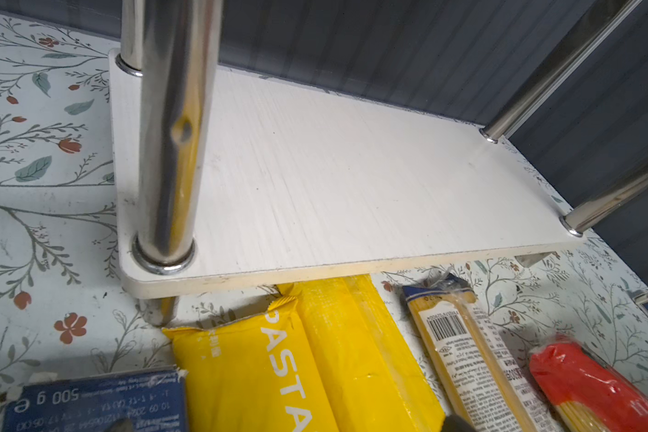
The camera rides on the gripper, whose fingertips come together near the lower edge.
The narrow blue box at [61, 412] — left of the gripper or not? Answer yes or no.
yes

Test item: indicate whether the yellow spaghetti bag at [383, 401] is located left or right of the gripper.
Right, judging by the image.

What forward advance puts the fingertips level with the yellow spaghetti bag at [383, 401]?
Estimated 0.073 m.

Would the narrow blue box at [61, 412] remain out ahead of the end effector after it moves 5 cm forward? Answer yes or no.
no

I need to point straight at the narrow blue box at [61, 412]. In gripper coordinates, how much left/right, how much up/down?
Shift 0.095 m left and 0.026 m down.

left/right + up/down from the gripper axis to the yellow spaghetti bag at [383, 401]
Go 0.061 m right and 0.077 m down.

